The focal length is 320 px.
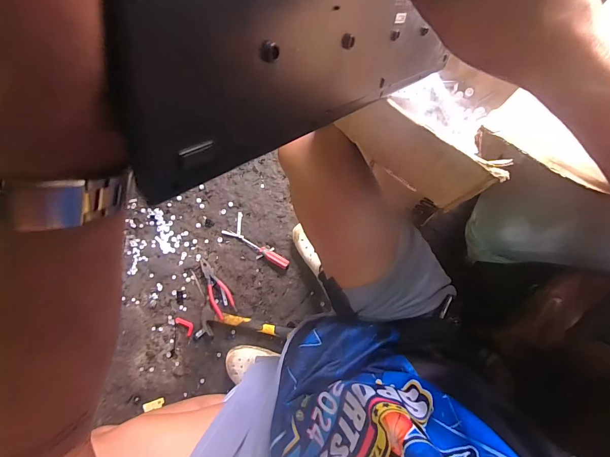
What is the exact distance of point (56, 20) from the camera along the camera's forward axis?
3.16 inches

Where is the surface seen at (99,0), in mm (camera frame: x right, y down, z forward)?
(-54, -60, 85)

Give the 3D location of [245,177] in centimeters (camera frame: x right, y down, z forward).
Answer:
(-16.4, -14.2, 89.9)

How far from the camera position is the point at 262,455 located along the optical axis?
450 mm

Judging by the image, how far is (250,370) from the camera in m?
0.61

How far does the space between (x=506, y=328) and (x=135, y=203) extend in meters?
0.98

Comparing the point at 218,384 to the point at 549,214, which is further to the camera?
the point at 218,384

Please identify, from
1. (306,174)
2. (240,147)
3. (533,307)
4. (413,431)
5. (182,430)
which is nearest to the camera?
(240,147)

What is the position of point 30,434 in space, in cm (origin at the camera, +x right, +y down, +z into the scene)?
(-15.7, 11.8, 18.6)

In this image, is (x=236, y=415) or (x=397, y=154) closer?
(x=397, y=154)

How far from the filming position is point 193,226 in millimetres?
906

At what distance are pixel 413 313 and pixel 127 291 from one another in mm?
785

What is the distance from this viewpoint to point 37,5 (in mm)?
76

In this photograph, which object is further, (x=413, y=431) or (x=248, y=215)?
(x=248, y=215)

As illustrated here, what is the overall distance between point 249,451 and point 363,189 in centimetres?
40.4

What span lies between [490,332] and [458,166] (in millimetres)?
551

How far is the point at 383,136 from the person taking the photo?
356 mm

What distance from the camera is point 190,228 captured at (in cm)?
90.6

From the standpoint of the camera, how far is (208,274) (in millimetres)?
872

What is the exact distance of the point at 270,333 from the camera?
0.82m

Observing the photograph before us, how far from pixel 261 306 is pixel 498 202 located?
0.60 m

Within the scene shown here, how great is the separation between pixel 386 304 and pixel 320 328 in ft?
0.33

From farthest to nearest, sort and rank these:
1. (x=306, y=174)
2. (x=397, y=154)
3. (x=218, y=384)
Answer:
(x=218, y=384)
(x=306, y=174)
(x=397, y=154)
